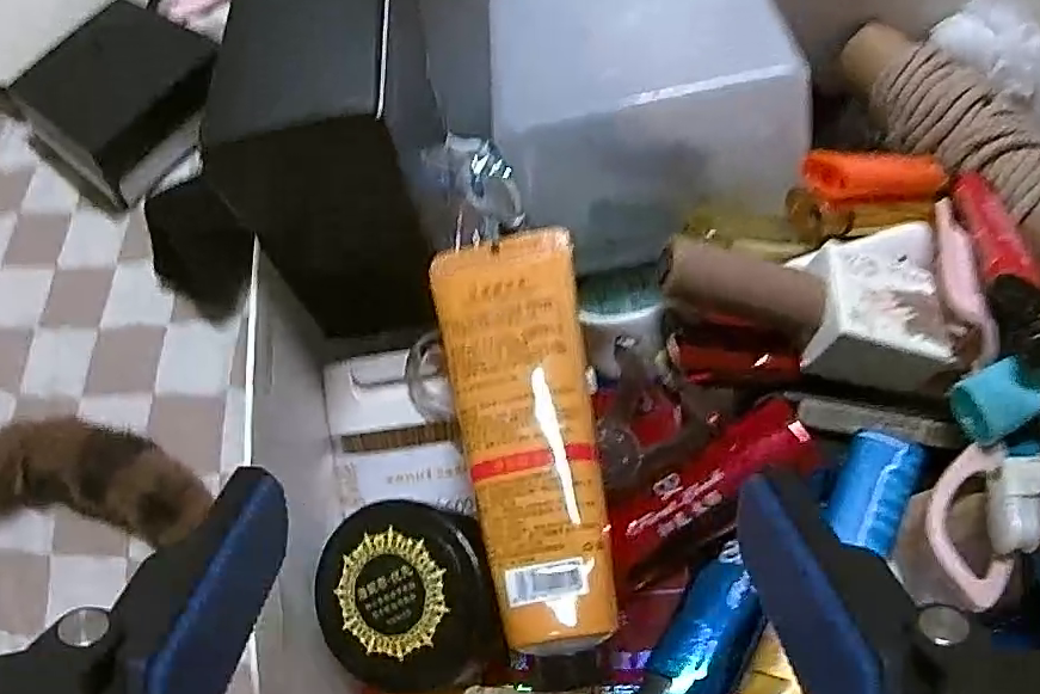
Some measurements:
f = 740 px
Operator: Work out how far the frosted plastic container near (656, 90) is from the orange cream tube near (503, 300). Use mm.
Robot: 73 mm
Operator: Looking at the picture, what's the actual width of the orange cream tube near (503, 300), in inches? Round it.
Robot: 1 in
